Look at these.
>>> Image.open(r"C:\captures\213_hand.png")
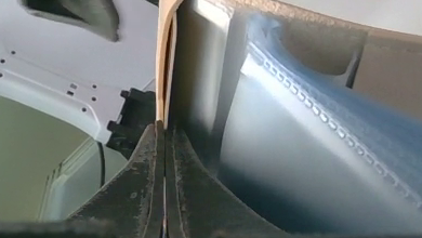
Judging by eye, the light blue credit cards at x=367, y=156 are 3.8 in from the camera.
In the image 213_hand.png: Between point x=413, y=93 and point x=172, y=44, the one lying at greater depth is point x=172, y=44.
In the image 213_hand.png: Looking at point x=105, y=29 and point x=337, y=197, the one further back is point x=105, y=29.
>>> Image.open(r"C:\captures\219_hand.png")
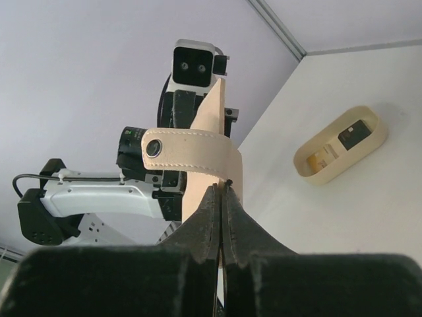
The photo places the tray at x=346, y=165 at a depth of 21.4 in.
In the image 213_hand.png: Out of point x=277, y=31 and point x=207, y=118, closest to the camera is point x=277, y=31.
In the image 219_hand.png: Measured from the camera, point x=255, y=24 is 35.6 in away.
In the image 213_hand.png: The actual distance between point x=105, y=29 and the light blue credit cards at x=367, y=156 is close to 5.4 in.
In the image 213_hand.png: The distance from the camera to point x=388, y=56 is 3.8 in.
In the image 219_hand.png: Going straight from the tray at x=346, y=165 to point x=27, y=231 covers 22.4 in.
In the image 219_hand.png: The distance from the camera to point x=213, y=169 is 5.3 in.
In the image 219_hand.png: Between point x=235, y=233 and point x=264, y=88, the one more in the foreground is point x=235, y=233.
